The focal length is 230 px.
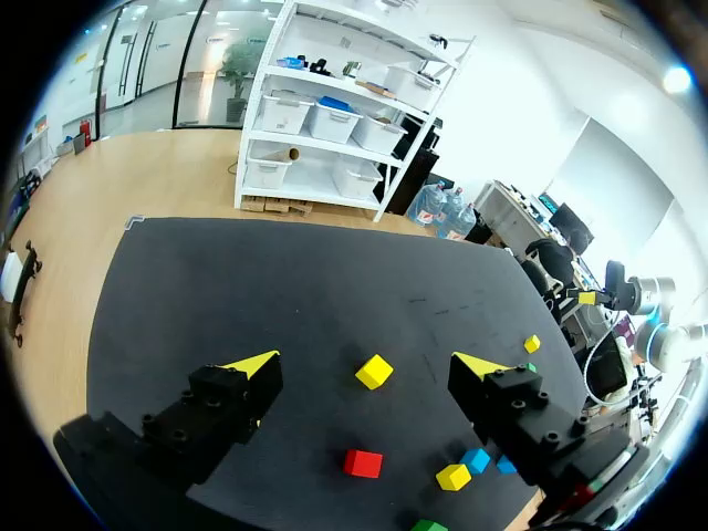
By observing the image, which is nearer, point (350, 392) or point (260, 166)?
point (350, 392)

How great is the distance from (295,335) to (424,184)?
211.9 centimetres

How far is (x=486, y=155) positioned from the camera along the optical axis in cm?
218.3

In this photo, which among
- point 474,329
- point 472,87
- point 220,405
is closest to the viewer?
point 220,405

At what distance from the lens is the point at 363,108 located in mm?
1498

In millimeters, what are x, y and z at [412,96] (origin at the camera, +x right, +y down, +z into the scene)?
(293, -1074, 1128)

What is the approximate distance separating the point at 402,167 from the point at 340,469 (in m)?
1.718

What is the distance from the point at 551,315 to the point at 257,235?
0.953 meters

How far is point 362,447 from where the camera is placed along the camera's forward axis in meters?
0.214

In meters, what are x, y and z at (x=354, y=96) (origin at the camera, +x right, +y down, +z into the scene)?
(-0.076, -1.305, 1.397)

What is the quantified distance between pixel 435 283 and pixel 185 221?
50.0cm

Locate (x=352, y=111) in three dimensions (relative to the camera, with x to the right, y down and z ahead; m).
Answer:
(-0.077, -1.002, 1.219)

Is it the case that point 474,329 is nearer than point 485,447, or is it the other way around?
point 485,447

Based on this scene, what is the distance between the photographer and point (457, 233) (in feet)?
6.670

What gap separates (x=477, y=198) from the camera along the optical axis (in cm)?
268.6

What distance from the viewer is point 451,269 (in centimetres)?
53.9

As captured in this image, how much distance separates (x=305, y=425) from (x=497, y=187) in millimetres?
3058

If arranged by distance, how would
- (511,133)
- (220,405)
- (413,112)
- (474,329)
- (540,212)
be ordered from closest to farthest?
1. (220,405)
2. (474,329)
3. (413,112)
4. (511,133)
5. (540,212)

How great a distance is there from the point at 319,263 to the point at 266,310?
12.6cm

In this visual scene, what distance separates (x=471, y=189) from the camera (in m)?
2.552

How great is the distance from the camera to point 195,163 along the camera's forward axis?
1.532m

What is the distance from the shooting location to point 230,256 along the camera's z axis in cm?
31.3
